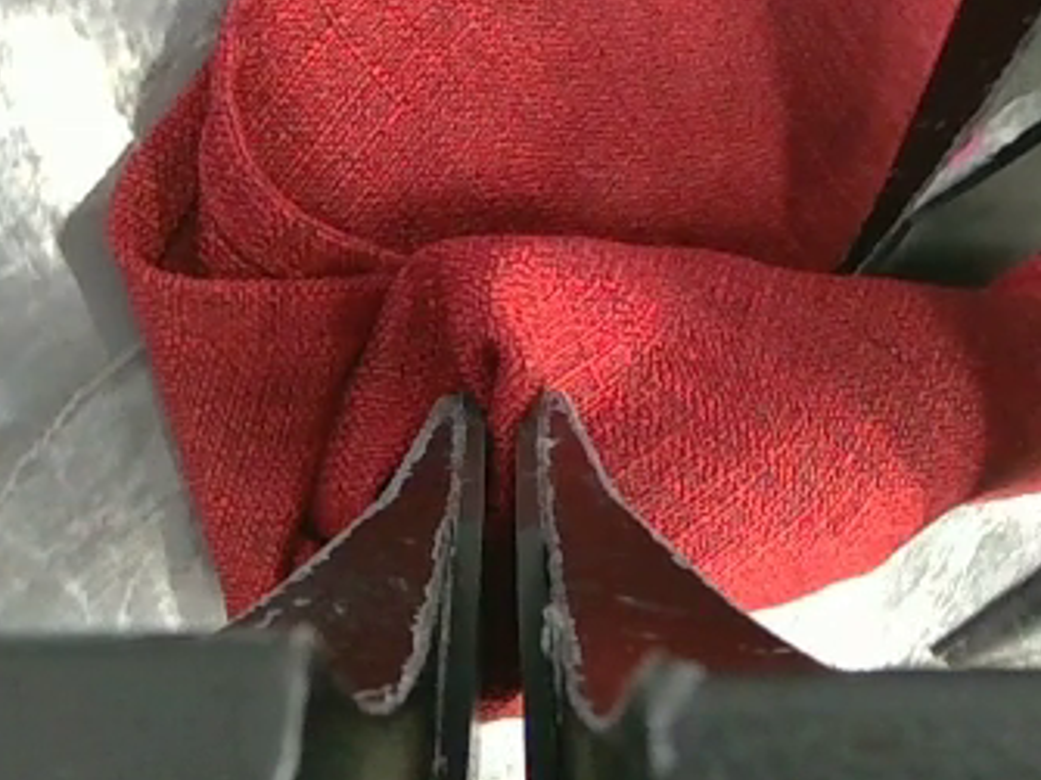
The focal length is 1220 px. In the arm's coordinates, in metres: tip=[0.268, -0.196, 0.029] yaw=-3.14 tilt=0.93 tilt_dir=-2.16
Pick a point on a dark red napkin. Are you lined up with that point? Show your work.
Dark red napkin: pixel (551, 104)
Going straight down, the gripper lands at: (409, 389)
Gap right in the image ≈ 0.023 m
Gap up in the image ≈ 0.038 m
Image right, in the arm's axes = (cos(yaw), sin(yaw)) = (cos(-3.14), sin(-3.14)) = (-1.000, -0.002)
Image up, in the arm's axes = (-sin(yaw), cos(yaw)) = (0.002, -1.000)
Move = gap right * image right + gap up * image up = 0.023 * (-1.000, -0.002) + 0.038 * (0.002, -1.000) = (-0.023, -0.038) m
New position = tip + move = (0.268, -0.196) + (-0.023, -0.038) = (0.245, -0.234) m
Distance to move = sqrt((-0.023)^2 + (-0.038)^2) = 0.044 m
Lined up (within 0.02 m)? 0.044 >= 0.02, so no
